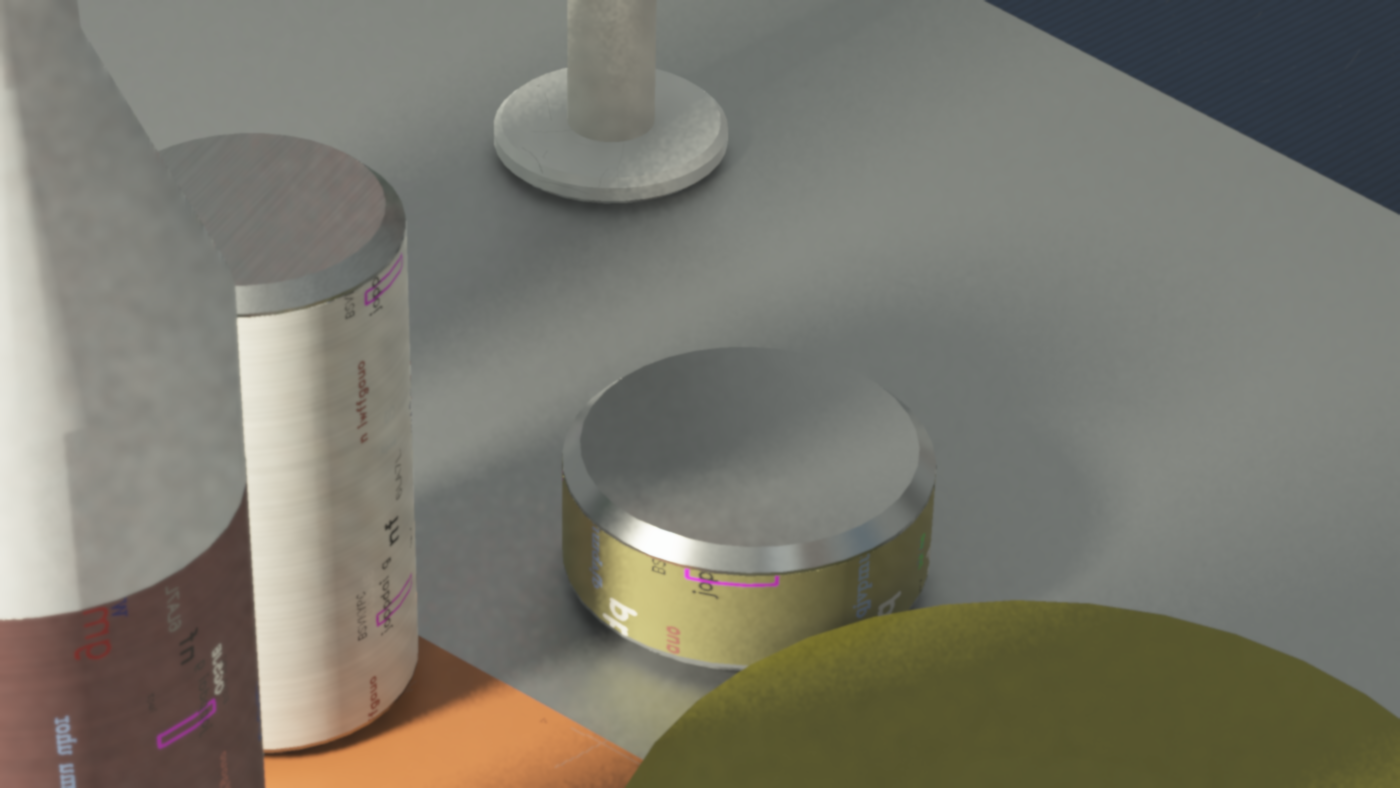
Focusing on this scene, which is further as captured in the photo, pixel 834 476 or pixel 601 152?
pixel 601 152

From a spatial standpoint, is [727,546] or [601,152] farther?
[601,152]

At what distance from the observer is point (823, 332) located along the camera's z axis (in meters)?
0.966

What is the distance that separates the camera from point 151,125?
3.414ft

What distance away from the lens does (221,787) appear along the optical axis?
673 mm

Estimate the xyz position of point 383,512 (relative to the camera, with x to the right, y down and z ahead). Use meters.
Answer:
(-0.067, 0.025, 0.805)

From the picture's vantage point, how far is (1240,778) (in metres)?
0.819

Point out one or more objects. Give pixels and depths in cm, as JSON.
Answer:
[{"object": "can", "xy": [744, 503], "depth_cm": 84.9}]

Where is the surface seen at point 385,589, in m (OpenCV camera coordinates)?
(-0.067, 0.042, 0.817)

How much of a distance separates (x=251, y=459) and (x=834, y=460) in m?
0.148

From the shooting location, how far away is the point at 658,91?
1045 millimetres

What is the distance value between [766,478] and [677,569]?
0.033 m

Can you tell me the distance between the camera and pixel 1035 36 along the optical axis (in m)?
1.090

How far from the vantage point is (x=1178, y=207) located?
1.017m

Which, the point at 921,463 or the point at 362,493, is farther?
the point at 921,463

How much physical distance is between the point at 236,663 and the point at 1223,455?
0.335 m

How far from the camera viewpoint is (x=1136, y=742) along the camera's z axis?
0.828m

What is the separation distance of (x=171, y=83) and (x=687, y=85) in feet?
0.470
